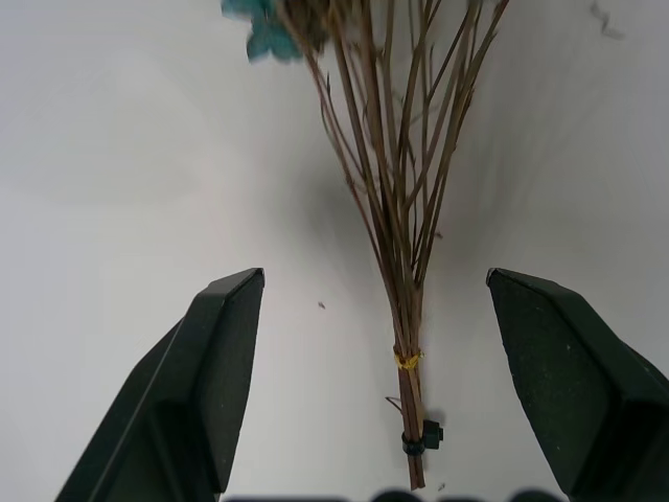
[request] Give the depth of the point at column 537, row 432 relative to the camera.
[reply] 8.3 cm
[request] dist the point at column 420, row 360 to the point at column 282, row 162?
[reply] 8.9 cm
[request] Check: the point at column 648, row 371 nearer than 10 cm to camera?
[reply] yep
